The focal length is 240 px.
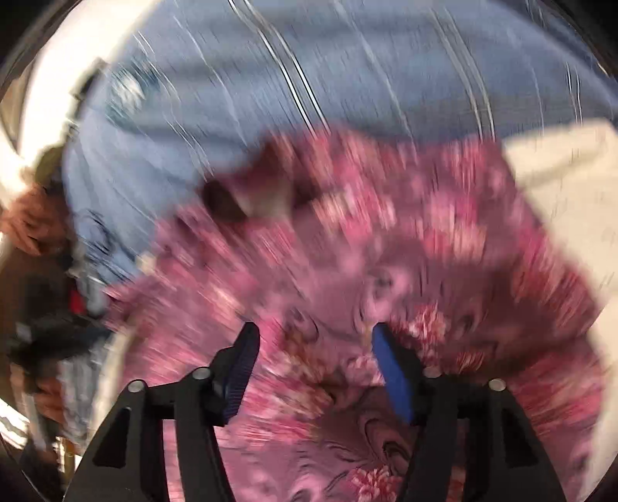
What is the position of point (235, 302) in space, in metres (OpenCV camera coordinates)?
(-0.064, 0.033, 0.189)

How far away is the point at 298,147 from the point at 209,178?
0.11 metres

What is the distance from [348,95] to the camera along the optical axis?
0.16 m

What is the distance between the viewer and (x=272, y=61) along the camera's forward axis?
15.8 cm

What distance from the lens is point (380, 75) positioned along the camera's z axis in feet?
0.48

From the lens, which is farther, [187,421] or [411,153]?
[411,153]

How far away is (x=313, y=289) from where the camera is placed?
0.16m

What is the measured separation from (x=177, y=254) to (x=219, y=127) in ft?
0.52

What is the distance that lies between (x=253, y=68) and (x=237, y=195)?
0.445 ft

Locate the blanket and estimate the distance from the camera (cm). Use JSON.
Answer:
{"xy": [309, 58], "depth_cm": 15.0}

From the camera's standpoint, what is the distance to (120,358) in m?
0.24

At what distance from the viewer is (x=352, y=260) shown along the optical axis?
0.520ft

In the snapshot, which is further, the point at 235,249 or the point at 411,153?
the point at 235,249

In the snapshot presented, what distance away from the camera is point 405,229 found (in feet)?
0.48

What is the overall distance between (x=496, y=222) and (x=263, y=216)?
0.19 m

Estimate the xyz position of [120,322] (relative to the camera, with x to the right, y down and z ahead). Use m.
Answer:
(-0.310, 0.095, 0.282)

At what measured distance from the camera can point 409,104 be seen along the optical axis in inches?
6.00

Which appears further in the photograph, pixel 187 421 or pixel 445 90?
pixel 445 90
